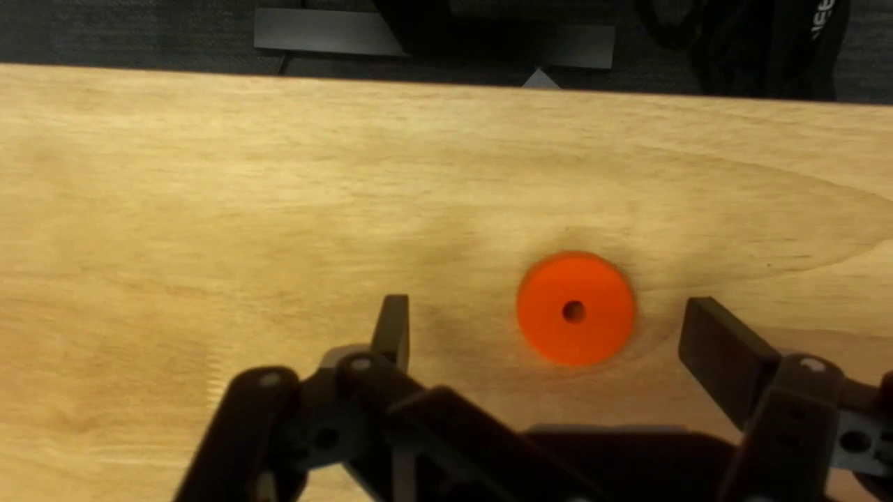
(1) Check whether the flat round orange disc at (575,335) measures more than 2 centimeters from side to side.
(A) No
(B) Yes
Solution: (B)
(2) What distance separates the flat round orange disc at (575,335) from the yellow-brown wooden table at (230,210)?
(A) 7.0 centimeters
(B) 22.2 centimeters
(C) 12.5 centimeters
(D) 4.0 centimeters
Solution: (C)
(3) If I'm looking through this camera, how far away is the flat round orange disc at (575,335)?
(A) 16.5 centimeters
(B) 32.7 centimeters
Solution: (A)
